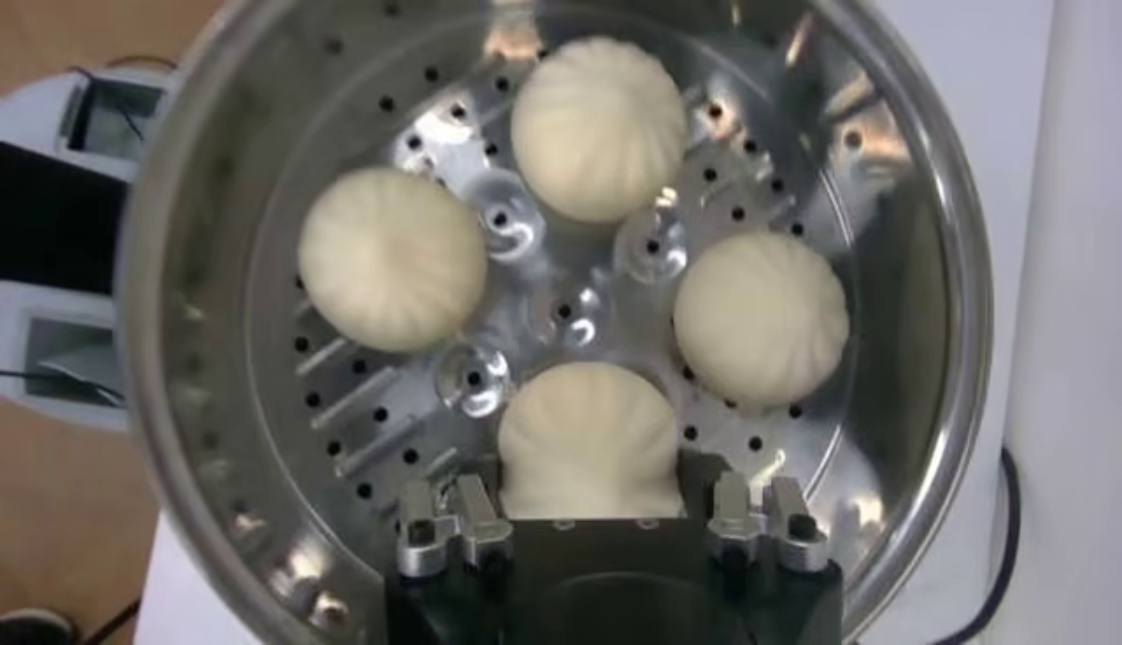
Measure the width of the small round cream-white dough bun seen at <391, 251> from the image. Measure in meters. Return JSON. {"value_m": 0.074}
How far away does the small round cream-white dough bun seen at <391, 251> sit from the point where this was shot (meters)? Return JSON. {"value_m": 0.218}
